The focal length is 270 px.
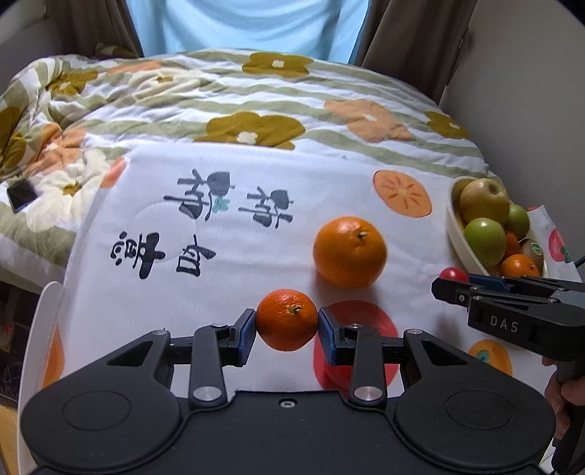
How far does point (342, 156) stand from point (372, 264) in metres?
0.491

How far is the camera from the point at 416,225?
0.949 ft

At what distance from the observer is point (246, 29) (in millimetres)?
1063

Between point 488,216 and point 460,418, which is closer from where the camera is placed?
point 460,418

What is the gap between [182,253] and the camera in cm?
22.7

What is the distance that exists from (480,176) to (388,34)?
890 millimetres

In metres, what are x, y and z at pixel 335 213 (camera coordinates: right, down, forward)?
(0.048, -0.041, 0.277)

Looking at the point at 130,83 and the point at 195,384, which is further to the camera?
the point at 130,83

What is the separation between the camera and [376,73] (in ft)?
3.278

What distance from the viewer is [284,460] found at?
0.137ft

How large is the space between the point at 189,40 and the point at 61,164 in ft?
3.528

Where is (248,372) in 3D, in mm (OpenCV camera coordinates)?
(-29, 87, 184)

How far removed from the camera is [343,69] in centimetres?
95.1

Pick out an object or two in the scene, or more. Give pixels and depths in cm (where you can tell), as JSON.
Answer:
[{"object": "white cloth", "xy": [256, 234], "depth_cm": 24.9}, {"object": "small mandarin", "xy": [287, 319], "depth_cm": 13.4}, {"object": "dark phone", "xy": [22, 194]}, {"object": "large orange", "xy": [349, 251], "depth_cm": 19.9}, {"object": "floral quilt", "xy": [256, 95], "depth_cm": 75.7}]

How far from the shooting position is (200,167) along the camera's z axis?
11.27 inches

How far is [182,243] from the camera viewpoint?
232 millimetres

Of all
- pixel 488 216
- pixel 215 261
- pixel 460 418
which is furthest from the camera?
pixel 488 216

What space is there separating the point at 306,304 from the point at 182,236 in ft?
0.486
